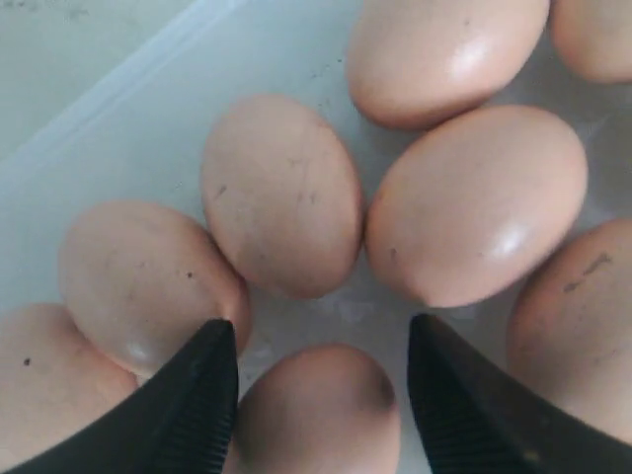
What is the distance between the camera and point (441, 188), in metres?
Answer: Its depth is about 0.103 m.
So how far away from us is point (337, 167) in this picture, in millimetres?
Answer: About 113 mm from the camera.
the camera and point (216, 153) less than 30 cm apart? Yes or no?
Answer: Yes
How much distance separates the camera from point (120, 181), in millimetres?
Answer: Depth: 169 mm.
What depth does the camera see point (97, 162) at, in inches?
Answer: Its depth is about 6.7 in.
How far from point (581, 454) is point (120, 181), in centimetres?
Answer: Just about 15.2 cm.
